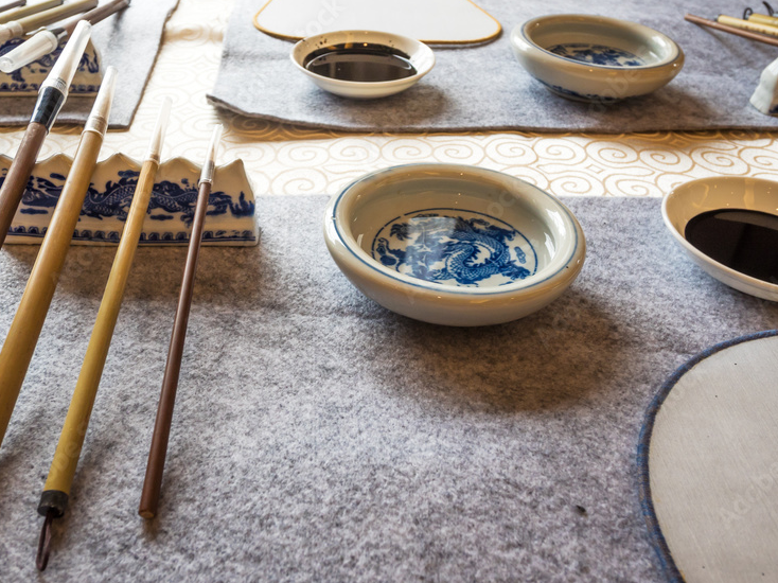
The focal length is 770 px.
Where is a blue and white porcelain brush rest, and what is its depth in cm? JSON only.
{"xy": [119, 197], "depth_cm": 35.1}
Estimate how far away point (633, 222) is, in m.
0.40
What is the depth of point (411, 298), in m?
0.29
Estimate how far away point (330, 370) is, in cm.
30.6
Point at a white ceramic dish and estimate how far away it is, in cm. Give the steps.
Position in the image: (454, 243)
Edge pixels: (322, 228), (583, 260)
Size in pixels = √((583 − 322)² + (260 − 228)²) = 263 px
Real size ≈ 11.6 cm
Depth = focal length × real size / size in pixels = 770 × 11.6 / 263 = 34.0 cm
